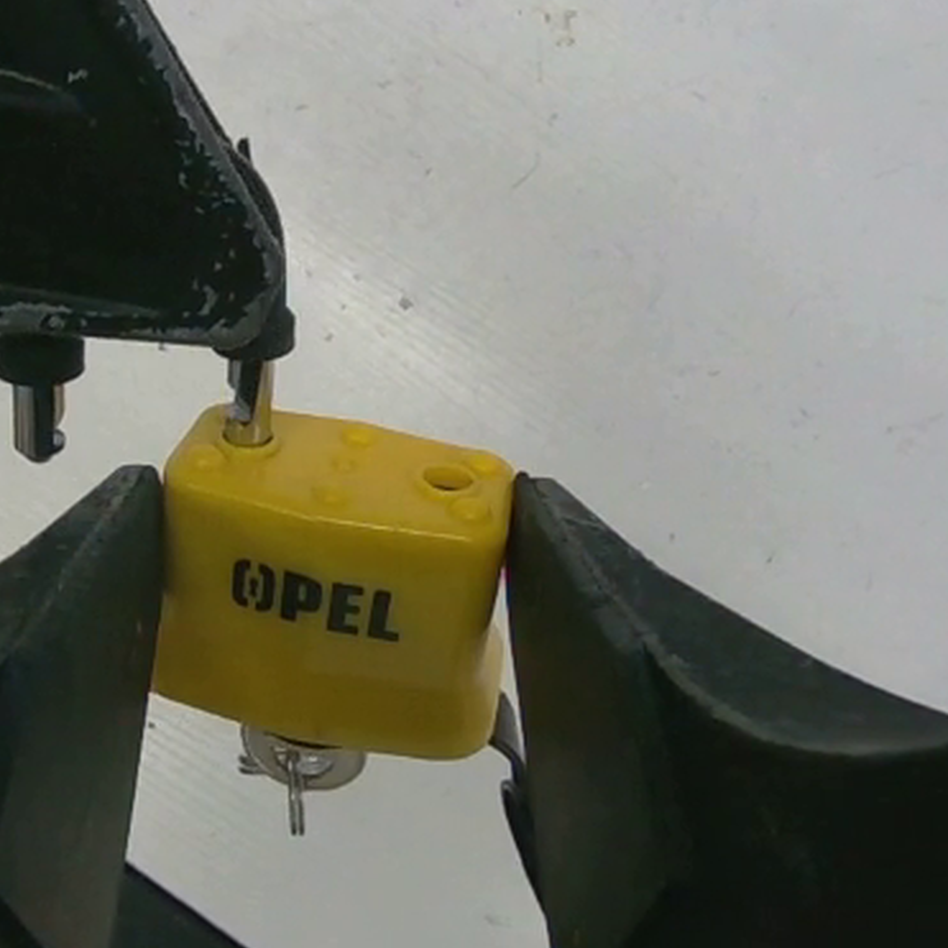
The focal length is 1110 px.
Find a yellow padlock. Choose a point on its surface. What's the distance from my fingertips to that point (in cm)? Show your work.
Where the fingertips would meet: pixel (332, 492), depth ≈ 14.9 cm
Yellow padlock: pixel (336, 525), depth ≈ 13.0 cm
Ahead = object depth - fingertip depth = 13.0 - 14.9 = -1.9 cm
Right of the fingertips ≈ 0.1 cm
Down from the fingertips ≈ 0.2 cm
Total distance = √(ahead² + right² + down²) = √((-1.9)² + 0.1² + 0.2²) = 1.9 cm
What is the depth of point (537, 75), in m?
0.434
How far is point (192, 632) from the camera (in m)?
0.139
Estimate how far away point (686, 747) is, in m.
0.067
